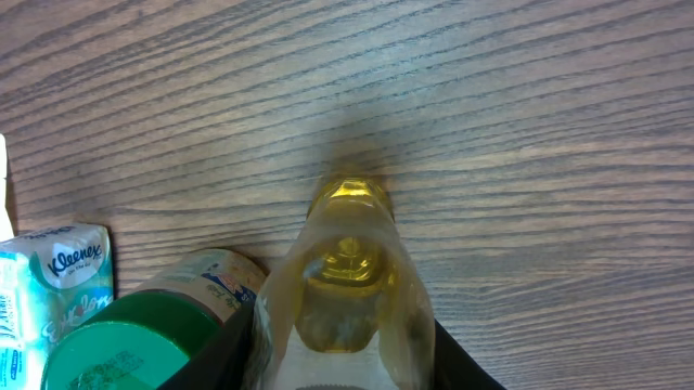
Q1. Which direction, right or left, takes the gripper closer to the teal packet at (56,269)?
A1. left

Q2. Would going 5.1 cm forward leave the gripper's fingertips short of the teal packet at (56,269)? (Y/N)
A2. Y

Q3. Right or left — which way should the gripper go to back away from the green-lidded jar at (124,352)?
A3. right

Q4. To be placed on the green-lidded jar at (124,352), does the teal packet at (56,269) have to go down or up in the frame?
A4. down

